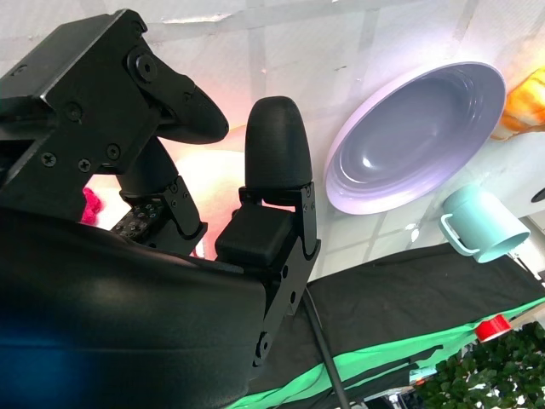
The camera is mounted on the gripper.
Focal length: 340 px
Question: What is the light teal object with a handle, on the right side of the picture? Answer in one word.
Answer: Mug

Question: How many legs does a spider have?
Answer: Eight legs

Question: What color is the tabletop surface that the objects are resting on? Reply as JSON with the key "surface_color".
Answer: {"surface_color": "white"}

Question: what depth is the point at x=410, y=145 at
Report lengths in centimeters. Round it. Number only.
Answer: 37

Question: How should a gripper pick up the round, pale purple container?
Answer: Pinch it gently by the rim and keep it level as you lift.

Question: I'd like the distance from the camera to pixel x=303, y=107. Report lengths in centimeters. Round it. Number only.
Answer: 29

